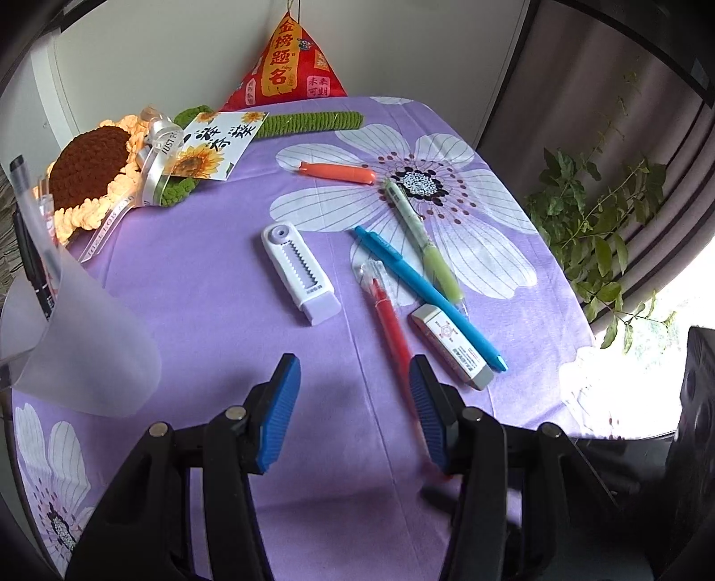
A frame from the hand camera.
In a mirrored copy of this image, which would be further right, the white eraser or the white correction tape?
The white correction tape

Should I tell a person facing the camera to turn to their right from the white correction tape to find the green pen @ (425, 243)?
No

